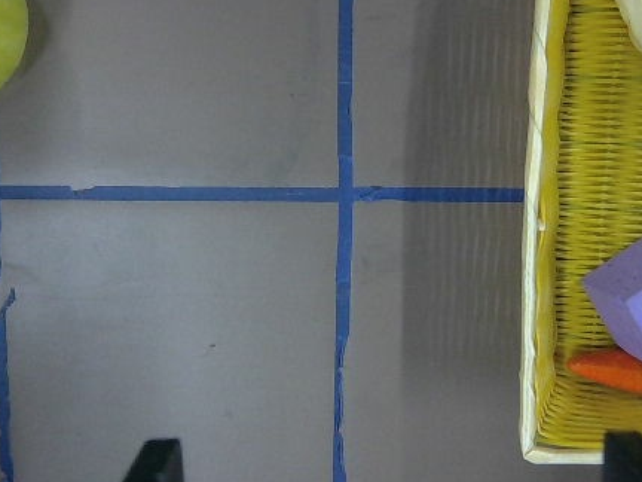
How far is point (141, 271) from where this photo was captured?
49.3 centimetres

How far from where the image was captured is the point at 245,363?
0.50 meters

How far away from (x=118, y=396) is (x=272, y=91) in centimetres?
24.7

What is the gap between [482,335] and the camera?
497mm

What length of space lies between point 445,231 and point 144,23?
250 mm

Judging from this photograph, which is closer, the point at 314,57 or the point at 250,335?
the point at 314,57

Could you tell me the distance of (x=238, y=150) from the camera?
0.47m

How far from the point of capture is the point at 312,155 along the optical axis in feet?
1.56

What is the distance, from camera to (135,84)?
0.47 m

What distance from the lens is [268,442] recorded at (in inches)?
20.27

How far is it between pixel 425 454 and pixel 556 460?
111mm

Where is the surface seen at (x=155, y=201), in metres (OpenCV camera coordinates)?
(-0.115, -0.028, 0.483)

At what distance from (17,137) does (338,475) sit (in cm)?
33.3

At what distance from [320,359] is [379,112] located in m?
0.18

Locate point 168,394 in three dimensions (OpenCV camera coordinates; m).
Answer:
(-0.110, 0.111, 0.510)

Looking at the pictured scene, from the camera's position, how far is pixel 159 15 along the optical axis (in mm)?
459

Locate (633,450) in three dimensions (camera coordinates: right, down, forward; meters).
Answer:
(0.061, 0.041, 0.136)

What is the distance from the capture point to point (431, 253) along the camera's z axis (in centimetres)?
48.7

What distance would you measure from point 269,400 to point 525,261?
0.21 m

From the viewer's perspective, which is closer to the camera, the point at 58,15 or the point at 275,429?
the point at 58,15

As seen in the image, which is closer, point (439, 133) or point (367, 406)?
point (439, 133)
